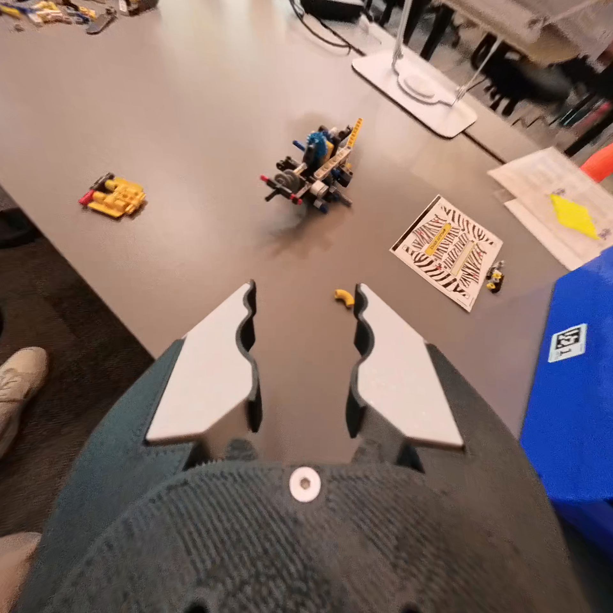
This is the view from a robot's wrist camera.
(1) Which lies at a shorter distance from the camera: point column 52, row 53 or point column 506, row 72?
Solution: Looking at point column 52, row 53 and point column 506, row 72, the camera sits closer to point column 52, row 53.
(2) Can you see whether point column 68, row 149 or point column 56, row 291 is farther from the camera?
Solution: Of the pair point column 68, row 149 and point column 56, row 291, the one farther out is point column 56, row 291.
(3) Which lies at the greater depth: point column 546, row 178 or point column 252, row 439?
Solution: Between point column 252, row 439 and point column 546, row 178, the one that lies farther from the camera is point column 546, row 178.
